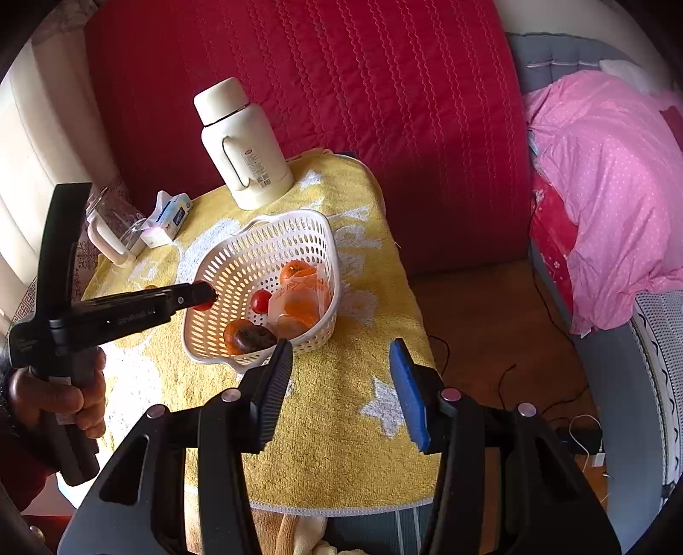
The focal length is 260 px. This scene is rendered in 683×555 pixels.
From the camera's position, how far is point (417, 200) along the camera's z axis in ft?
2.994

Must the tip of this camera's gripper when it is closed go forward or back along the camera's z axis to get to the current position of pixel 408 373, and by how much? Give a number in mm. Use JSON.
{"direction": "back", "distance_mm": 41}

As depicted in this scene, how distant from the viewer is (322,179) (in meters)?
0.452

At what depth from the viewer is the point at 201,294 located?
204 millimetres

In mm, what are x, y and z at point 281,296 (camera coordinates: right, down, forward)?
(-53, 15, 240)

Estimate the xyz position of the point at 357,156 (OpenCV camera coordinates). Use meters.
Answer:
(0.065, -0.432, 0.844)

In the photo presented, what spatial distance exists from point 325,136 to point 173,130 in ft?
2.092

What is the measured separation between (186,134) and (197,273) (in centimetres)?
89.2

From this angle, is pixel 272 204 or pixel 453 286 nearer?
pixel 272 204

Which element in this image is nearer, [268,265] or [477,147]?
[268,265]

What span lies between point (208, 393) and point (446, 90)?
1021 mm

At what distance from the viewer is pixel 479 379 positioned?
78.3 cm

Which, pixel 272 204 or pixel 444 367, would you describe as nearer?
pixel 272 204

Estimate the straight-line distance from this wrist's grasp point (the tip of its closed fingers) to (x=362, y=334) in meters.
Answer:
0.129

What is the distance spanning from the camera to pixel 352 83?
698 millimetres

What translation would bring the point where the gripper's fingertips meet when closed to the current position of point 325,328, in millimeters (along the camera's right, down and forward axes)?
(-11, 1, 71)

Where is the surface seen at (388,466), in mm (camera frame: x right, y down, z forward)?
(41, 151, 170)

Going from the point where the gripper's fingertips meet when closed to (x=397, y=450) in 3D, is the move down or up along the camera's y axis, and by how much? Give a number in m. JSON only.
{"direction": "down", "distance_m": 0.103}

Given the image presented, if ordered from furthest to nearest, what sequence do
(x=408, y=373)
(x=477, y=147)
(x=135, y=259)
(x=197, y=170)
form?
(x=197, y=170) > (x=477, y=147) > (x=135, y=259) > (x=408, y=373)

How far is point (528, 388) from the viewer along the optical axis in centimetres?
69.4

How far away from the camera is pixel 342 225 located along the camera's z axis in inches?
14.27

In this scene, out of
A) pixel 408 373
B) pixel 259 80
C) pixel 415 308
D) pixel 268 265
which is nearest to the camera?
pixel 408 373

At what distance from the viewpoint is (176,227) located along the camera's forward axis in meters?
0.498

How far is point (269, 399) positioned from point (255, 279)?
26.6cm

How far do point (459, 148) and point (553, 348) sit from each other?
2.750ft

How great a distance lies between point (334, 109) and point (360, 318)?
0.789 m

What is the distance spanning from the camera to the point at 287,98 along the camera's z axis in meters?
0.736
